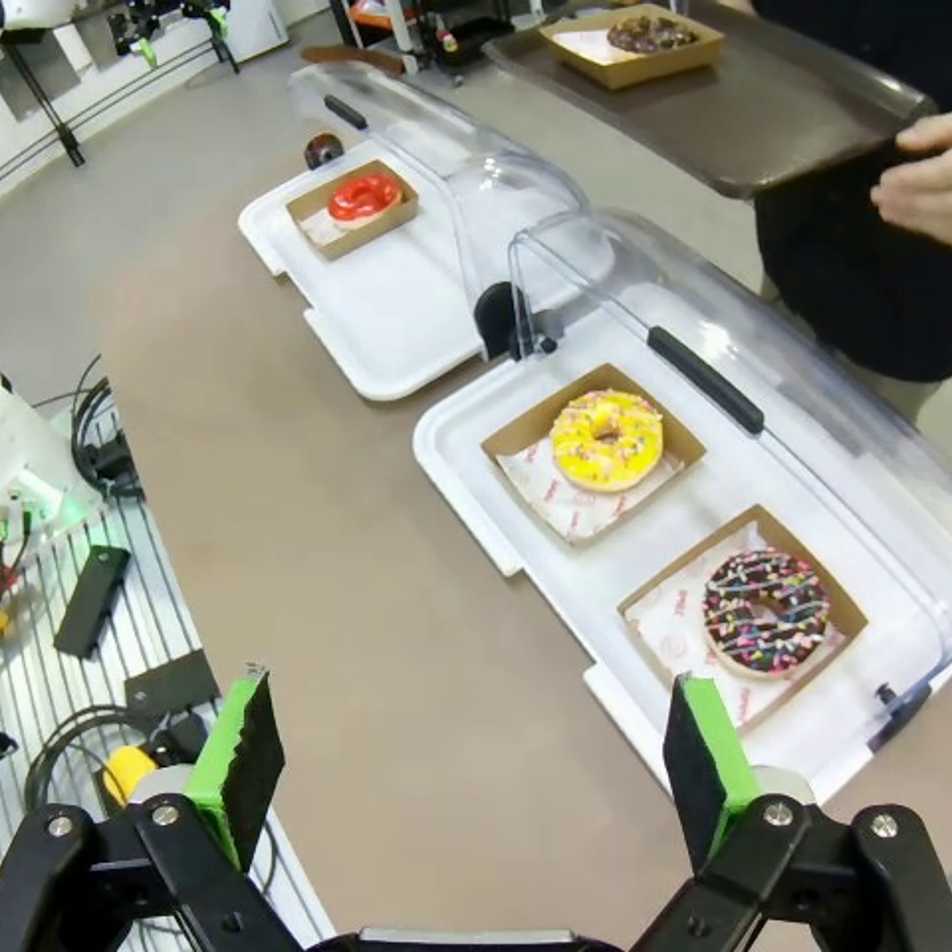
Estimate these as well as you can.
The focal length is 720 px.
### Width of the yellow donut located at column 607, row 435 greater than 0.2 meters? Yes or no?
no

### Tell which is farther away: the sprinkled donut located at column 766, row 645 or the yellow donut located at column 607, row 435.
yellow donut

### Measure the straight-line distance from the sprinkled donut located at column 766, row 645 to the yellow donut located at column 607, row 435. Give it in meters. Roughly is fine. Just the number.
0.22

